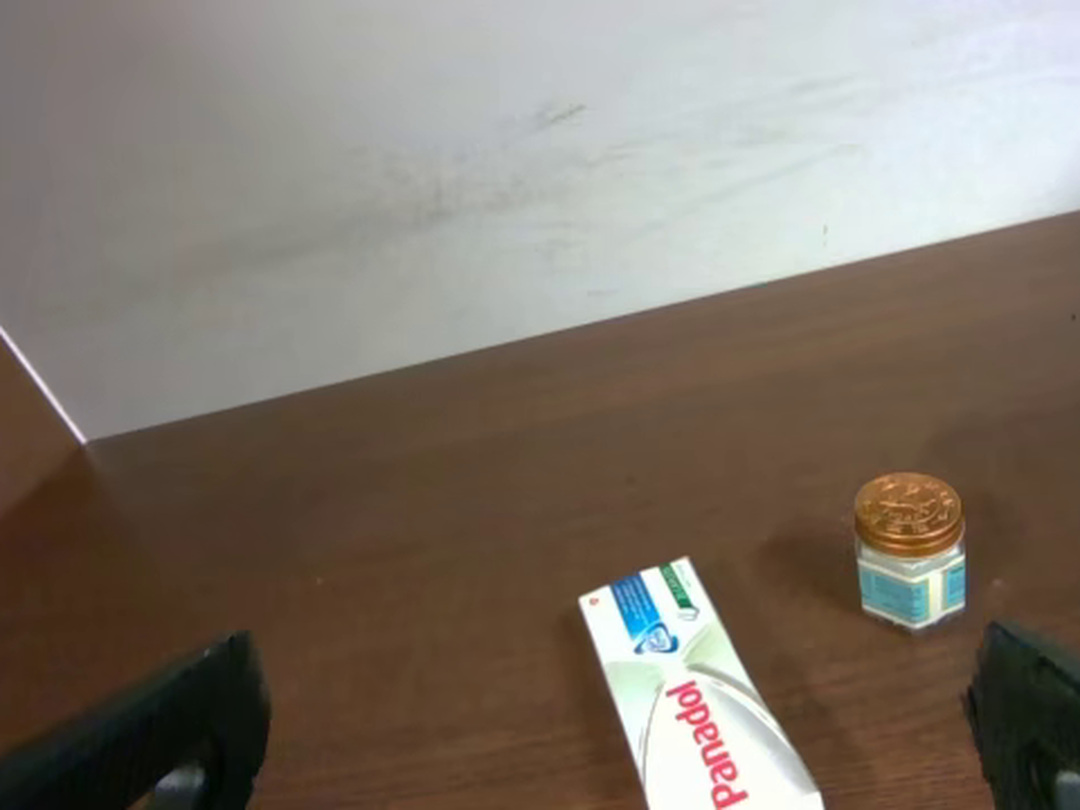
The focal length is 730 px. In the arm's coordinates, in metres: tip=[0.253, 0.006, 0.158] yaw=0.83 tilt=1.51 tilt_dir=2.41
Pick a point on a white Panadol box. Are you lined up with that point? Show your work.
White Panadol box: pixel (716, 757)
Where the gripper would land if lowered straight down: below the picture
Error right in the picture ≈ -0.003 m
Error up in the picture ≈ 0.082 m
Picture right, in the arm's axes = (cos(yaw), sin(yaw)) = (cos(0.83), sin(0.83)) = (0.675, 0.738)
Picture up, in the arm's axes = (-sin(yaw), cos(yaw)) = (-0.738, 0.675)
Move = error right × picture right + error up × picture up = -0.003 × (0.675, 0.738) + 0.082 × (-0.738, 0.675) = (-0.063, 0.053) m
New position = tip + move = (0.253, 0.006) + (-0.063, 0.053) = (0.190, 0.059) m
Length of the move = √((-0.063)² + 0.053²) = 0.082 m
Lined up (within 0.02 m)? 0.082 ≥ 0.02, so no
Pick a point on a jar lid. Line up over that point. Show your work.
Jar lid: pixel (905, 505)
Where the gripper would land if lowered straight down: below the picture
Error right in the picture ≈ 0.083 m
Error up in the picture ≈ 0.157 m
Picture right, in the arm's axes = (cos(yaw), sin(yaw)) = (cos(0.83), sin(0.83)) = (0.675, 0.738)
Picture up, in the arm's axes = (-sin(yaw), cos(yaw)) = (-0.738, 0.675)
Move = error right × picture right + error up × picture up = 0.083 × (0.675, 0.738) + 0.157 × (-0.738, 0.675) = (-0.060, 0.167) m
New position = tip + move = (0.253, 0.006) + (-0.060, 0.167) = (0.193, 0.173) m
Length of the move = √((-0.060)² + 0.167²) = 0.177 m
Lined up before moving (within 0.02 m)? 0.177 ≥ 0.02, so no
